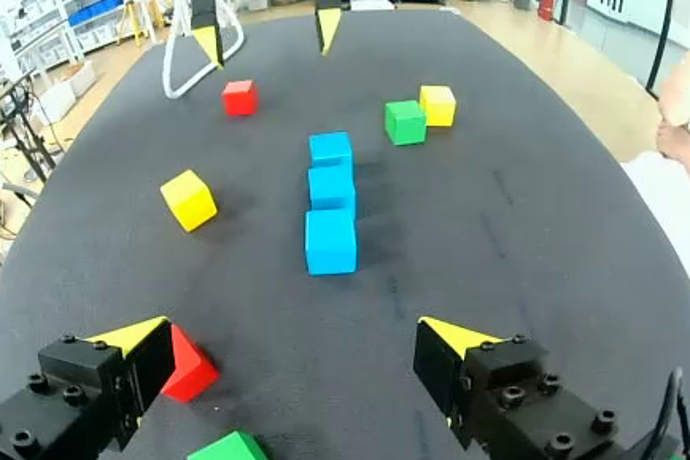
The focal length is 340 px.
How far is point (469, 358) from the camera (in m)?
0.07
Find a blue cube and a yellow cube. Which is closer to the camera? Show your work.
Blue cube: pixel (329, 228), depth ≈ 20.4 cm
Yellow cube: pixel (188, 196), depth ≈ 23.9 cm
Comparison: 20.4 < 23.9
Closer: blue cube
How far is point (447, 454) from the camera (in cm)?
12.7
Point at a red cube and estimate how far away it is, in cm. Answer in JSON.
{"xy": [240, 93], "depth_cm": 34.6}
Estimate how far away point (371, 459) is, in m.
0.13
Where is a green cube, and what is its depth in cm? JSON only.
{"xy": [403, 116], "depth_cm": 27.9}
